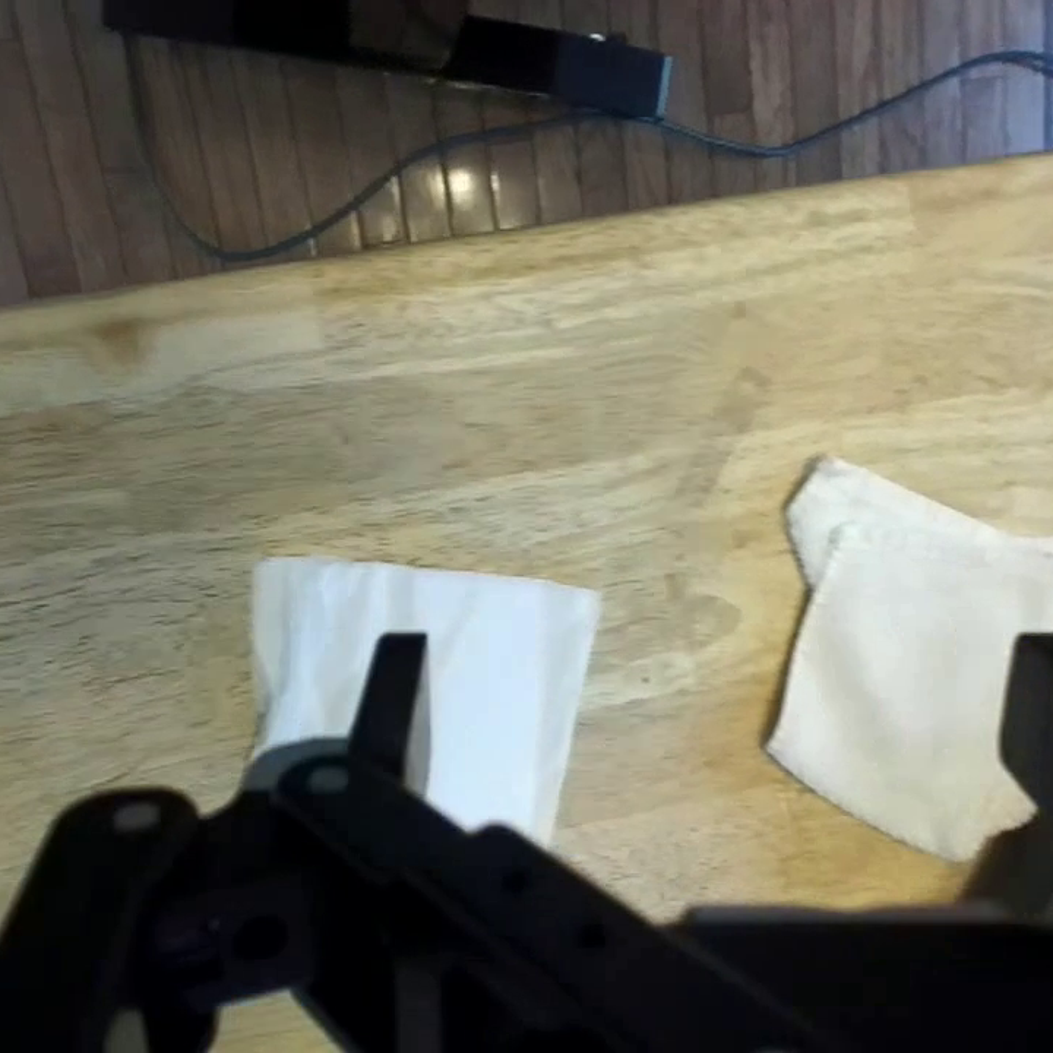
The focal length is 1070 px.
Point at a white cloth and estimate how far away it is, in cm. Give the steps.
Location: (930, 587)
Endpoints: (909, 844), (991, 528)
Span in pixels = √((991 - 909)² + (844 - 528)²) = 326 px
Actual span ≈ 17.3 cm
Depth = focal length × actual span / span in pixels = 1070 × 17.3 / 326 = 56.8 cm
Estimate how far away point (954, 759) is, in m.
0.559
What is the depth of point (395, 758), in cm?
12.6
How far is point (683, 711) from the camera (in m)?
0.555
